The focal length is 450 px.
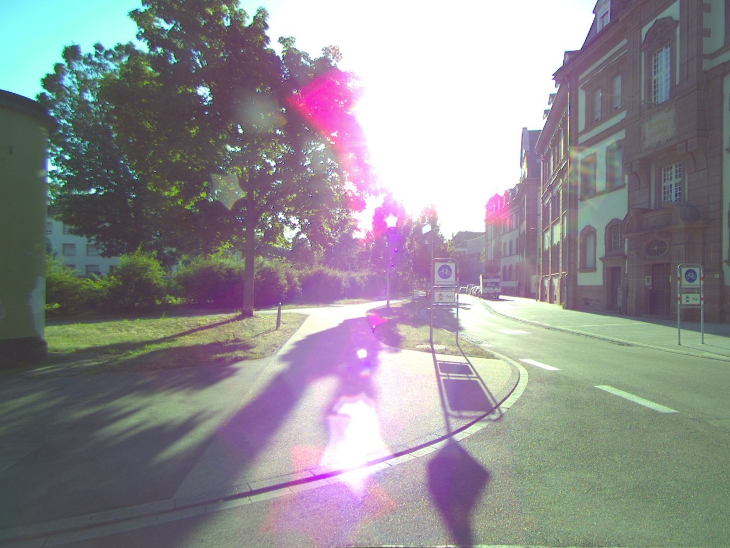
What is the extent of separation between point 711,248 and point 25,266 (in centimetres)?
2237

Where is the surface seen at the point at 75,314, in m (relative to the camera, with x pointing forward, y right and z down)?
(16.07, -9.96, 1.35)

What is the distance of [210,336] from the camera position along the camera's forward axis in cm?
1041

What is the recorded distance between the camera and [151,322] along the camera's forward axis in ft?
43.0

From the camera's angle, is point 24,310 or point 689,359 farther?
point 689,359

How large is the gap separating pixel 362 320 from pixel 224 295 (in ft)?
33.9

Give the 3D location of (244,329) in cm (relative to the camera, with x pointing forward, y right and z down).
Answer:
(1184, -312, 139)

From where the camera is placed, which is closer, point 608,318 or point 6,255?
point 6,255

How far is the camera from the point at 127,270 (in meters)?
18.5

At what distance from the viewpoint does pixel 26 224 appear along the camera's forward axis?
7.67m

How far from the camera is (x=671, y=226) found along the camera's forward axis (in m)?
19.0

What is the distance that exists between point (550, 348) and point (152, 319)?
11.1 meters

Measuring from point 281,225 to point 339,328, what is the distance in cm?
777

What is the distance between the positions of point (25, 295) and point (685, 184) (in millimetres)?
23194

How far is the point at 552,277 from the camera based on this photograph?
37.7 m

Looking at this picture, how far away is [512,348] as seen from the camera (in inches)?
427

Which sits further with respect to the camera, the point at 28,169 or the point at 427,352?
the point at 427,352

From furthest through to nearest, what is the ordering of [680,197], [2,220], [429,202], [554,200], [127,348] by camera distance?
[429,202]
[554,200]
[680,197]
[127,348]
[2,220]

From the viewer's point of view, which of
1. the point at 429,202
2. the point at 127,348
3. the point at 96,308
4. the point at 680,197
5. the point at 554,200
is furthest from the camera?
the point at 429,202

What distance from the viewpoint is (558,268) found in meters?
34.1

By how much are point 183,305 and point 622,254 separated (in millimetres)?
22204

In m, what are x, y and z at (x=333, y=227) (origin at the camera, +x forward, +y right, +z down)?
(18.92, -1.31, -1.88)

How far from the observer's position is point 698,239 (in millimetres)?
18295
